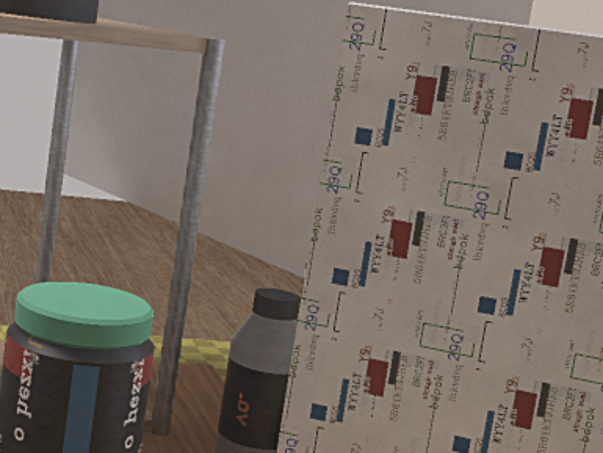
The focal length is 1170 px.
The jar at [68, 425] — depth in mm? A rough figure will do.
554

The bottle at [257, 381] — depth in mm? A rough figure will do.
759

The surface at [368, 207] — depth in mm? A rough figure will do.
509

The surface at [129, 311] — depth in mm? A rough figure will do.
574

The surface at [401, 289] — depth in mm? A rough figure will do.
512

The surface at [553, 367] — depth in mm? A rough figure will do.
507

